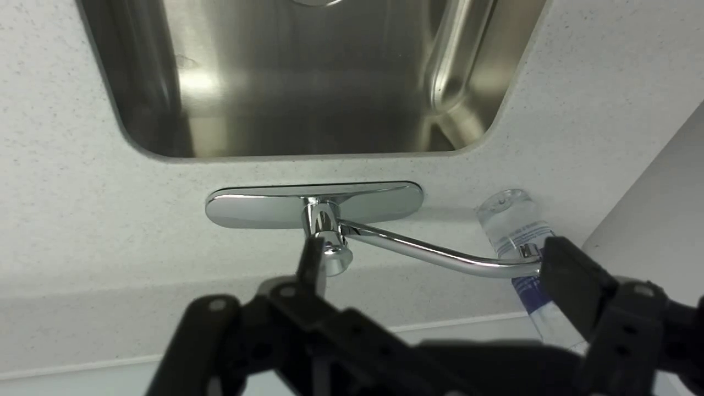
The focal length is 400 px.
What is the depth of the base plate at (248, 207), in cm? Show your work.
Actual size ≈ 25.9 cm
Edges: (205, 210), (421, 202)
Size in pixels = sqrt((421 - 205)^2 + (210 - 202)^2) = 216 px
Distance from the camera = focal length * actual size / size in pixels = 400 * 25.9 / 216 = 48.0 cm
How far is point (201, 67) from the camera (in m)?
0.497
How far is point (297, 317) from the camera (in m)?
0.104
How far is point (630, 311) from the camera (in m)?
0.099
